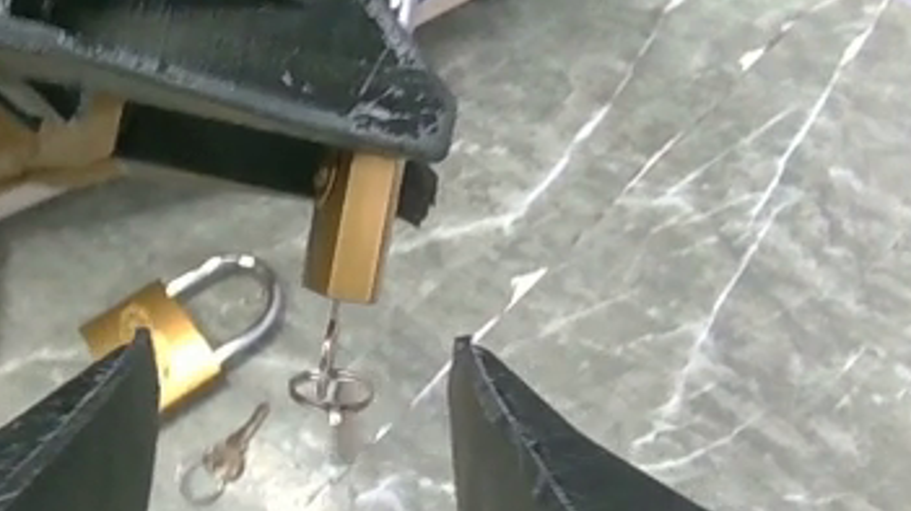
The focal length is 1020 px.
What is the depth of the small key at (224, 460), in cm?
48.3
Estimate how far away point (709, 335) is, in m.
0.493
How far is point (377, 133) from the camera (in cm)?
18.0
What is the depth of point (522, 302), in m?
0.515
